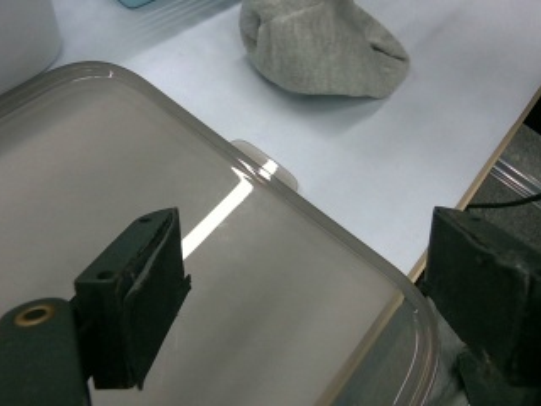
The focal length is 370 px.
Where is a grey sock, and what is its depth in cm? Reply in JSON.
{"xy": [325, 44], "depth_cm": 22.8}
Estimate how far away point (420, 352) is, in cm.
15.6
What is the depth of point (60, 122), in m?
0.184
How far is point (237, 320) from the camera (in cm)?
15.3
